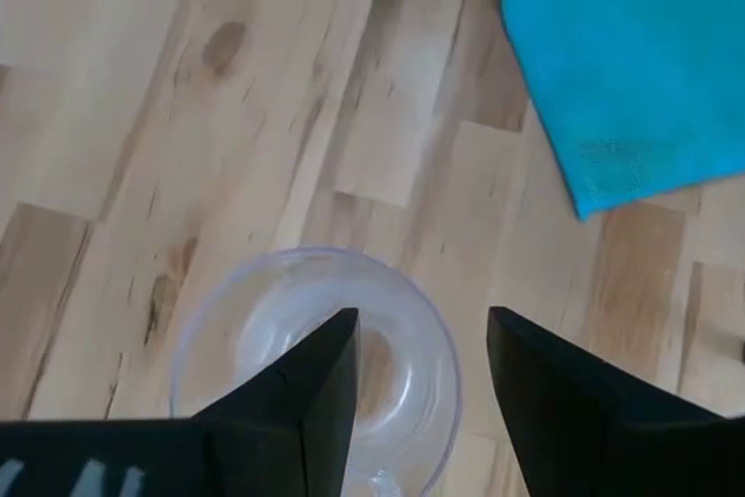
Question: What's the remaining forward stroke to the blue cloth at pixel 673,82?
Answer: approximately 5.5 inches

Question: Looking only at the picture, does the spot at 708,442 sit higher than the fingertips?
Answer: no

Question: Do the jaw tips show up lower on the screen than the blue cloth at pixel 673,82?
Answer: yes

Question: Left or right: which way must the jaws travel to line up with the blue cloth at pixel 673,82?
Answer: right

